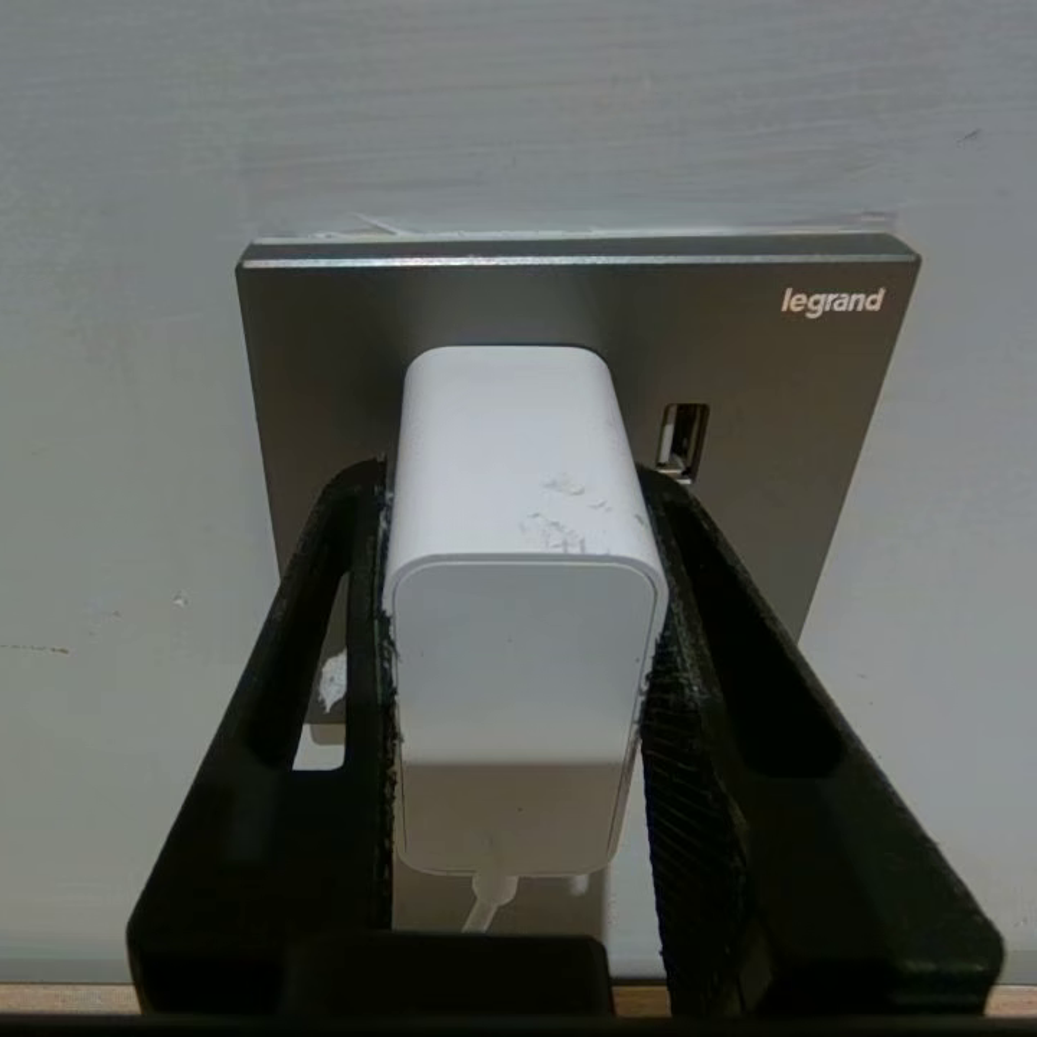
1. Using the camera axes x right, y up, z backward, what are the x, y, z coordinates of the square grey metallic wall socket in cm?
(4.4, 2.9, -13.1)
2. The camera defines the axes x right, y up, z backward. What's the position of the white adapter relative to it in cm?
(1.0, -0.3, -9.6)
